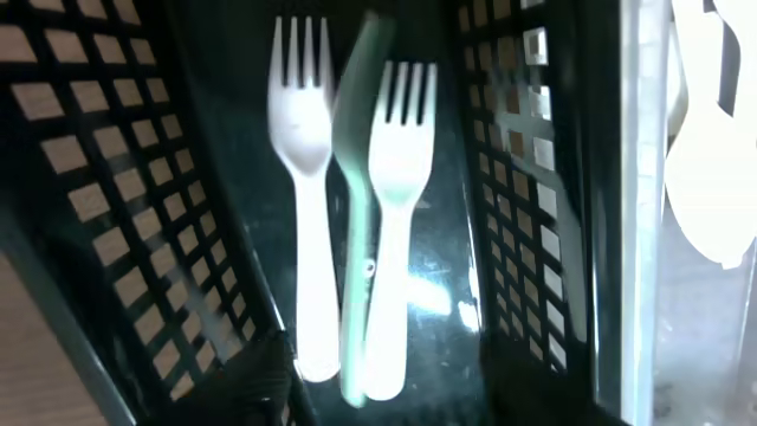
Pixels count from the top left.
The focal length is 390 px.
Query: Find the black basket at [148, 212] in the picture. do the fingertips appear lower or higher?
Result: Lower.
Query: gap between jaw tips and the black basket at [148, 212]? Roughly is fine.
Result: 0.08 m.
